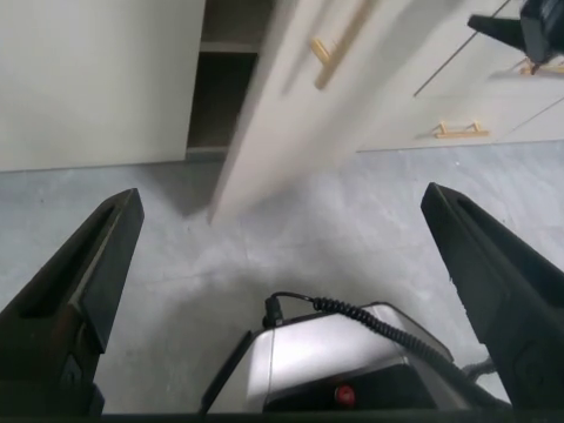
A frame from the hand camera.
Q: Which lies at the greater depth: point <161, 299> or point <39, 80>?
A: point <161, 299>
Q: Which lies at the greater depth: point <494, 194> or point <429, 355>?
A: point <494, 194>
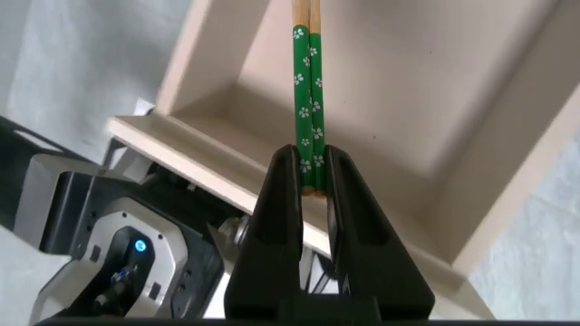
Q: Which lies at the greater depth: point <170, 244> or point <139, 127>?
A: point <139, 127>
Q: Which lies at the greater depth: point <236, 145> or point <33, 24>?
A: point <33, 24>
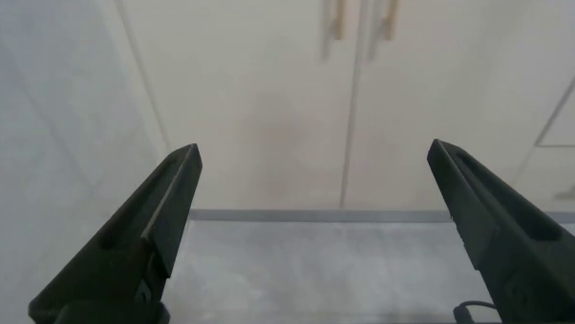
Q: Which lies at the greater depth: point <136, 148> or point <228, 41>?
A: point <136, 148>
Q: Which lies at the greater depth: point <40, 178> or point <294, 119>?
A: point <294, 119>
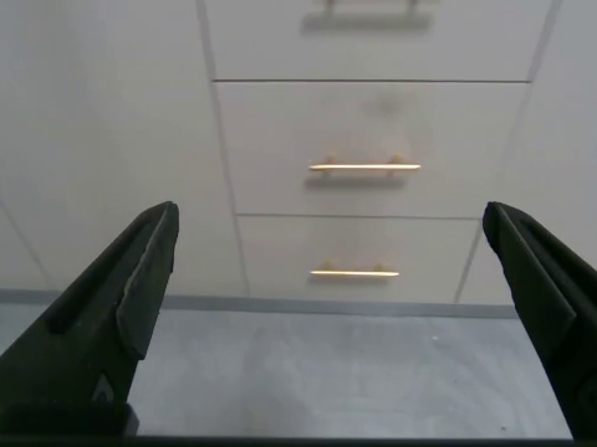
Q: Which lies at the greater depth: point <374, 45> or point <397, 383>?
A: point <397, 383>
